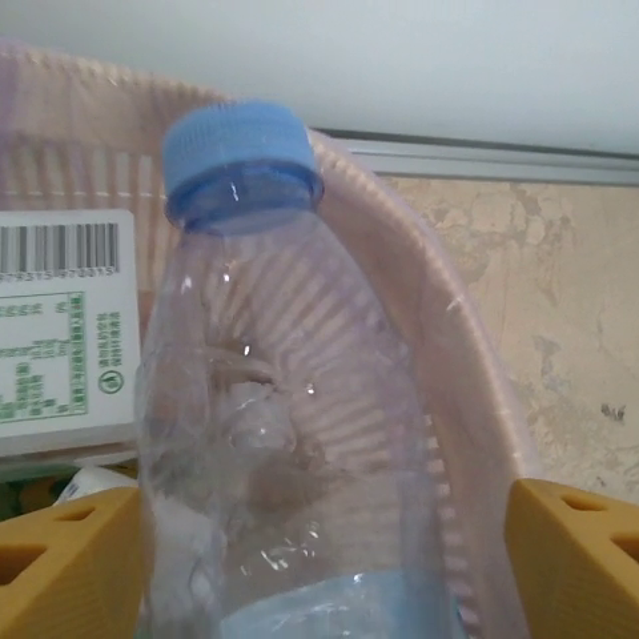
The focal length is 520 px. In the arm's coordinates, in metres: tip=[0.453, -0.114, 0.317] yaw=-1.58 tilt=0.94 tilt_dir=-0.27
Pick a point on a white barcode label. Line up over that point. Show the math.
White barcode label: at (20, 334)
Spot straight below the gripper: (176, 544)
Error right in the picture ≈ -0.061 m
Error up in the picture ≈ 0.033 m
Picture right, in the arm's axes = (cos(yaw), sin(yaw)) = (cos(-1.58), sin(-1.58)) = (-0.009, -1.000)
Picture up, in the arm's axes = (-sin(yaw), cos(yaw)) = (1.000, -0.009)
Move = error right · picture right + error up · picture up = -0.061 · (-0.009, -1.000) + 0.033 · (1.000, -0.009) = (0.034, 0.061) m
New position = tip + move = (0.453, -0.114) + (0.034, 0.061) = (0.487, -0.053) m
Distance to move = √(0.034² + 0.061²) = 0.070 m
Lined up before the move (within 0.02 m)? 0.070 ≥ 0.02, so no
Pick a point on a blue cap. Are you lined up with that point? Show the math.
Blue cap: at (241, 145)
Spot straight below the gripper: (176, 544)
Error right in the picture ≈ -0.023 m (as if seen from straight overhead; perspective puts the point's pixel right of the landing spot)
Error up in the picture ≈ 0.066 m
Picture right, in the arm's axes = (cos(yaw), sin(yaw)) = (cos(-1.58), sin(-1.58)) = (-0.009, -1.000)
Picture up, in the arm's axes = (-sin(yaw), cos(yaw)) = (1.000, -0.009)
Move = error right · picture right + error up · picture up = -0.023 · (-0.009, -1.000) + 0.066 · (1.000, -0.009) = (0.066, 0.022) m
New position = tip + move = (0.453, -0.114) + (0.066, 0.022) = (0.519, -0.092) m
Distance to move = √(0.066² + 0.022²) = 0.070 m
Lined up (within 0.02 m)? 0.070 ≥ 0.02, so no
